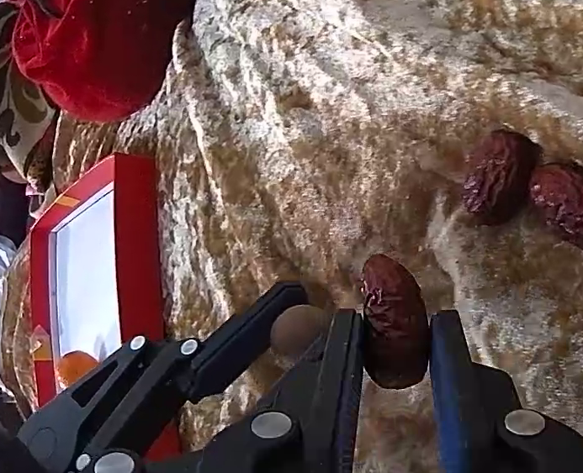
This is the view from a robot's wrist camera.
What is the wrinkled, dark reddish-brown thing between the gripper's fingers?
It looks like a dried red date.
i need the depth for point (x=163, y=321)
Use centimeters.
Estimated at 30.0 centimeters.
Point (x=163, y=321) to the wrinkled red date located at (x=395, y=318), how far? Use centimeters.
Just about 21.3 centimeters.
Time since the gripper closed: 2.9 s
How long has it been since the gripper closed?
2.9 seconds
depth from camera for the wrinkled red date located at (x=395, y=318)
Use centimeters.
Somewhere near 11.5 centimeters.
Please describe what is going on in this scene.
A black gripper is holding a wrinkled, dark red dried fruit above a shiny, crumpled tan and cream cloth. Two similar fruits lie on the cloth to the right. On the left are a red-rimmed box with a pale inside, an orange object in it, and a soft red item above.
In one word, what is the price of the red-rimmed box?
Unknown
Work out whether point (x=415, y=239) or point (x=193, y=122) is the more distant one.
Point (x=193, y=122), by depth.
